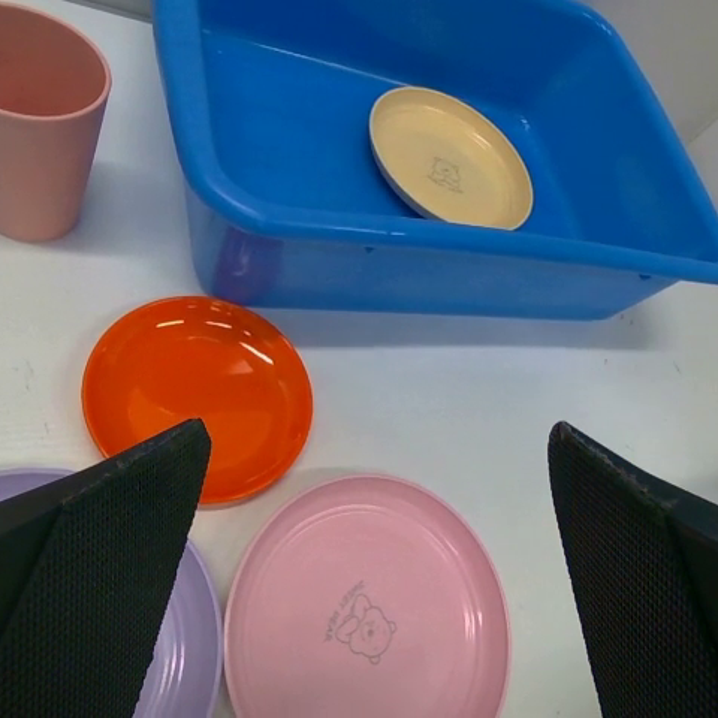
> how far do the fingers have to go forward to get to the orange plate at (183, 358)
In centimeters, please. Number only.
18.0
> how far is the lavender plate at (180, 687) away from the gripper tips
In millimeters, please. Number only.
269
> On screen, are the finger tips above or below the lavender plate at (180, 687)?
above
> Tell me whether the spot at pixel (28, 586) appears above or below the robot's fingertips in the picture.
below
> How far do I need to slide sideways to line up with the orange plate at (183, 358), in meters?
0.145 left
